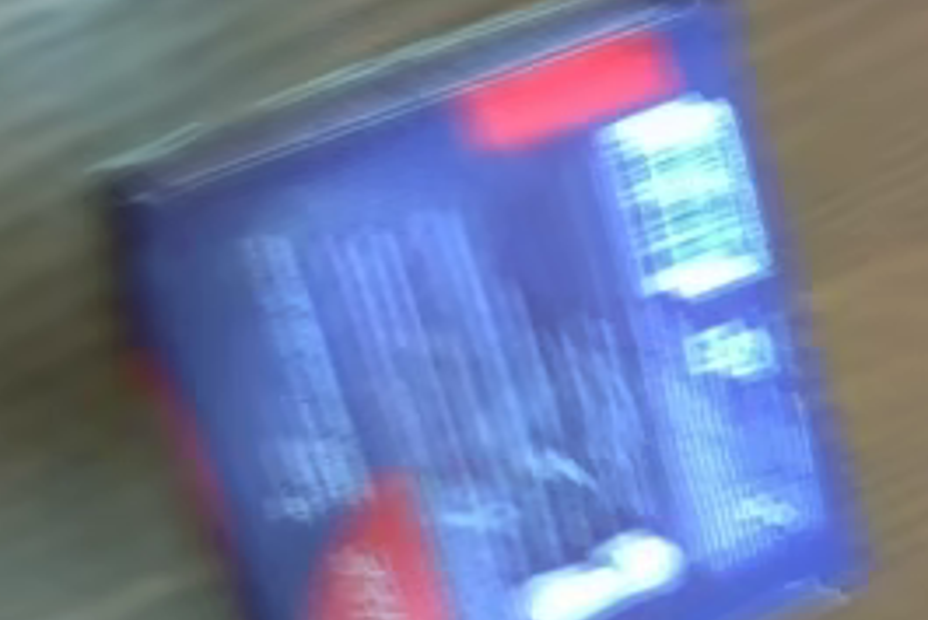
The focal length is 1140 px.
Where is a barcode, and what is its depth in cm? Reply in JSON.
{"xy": [677, 148], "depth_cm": 19.2}
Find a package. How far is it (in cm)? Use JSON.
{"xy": [467, 331], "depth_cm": 18.6}
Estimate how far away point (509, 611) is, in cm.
19.6
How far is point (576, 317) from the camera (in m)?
0.190
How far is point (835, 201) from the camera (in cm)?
27.9
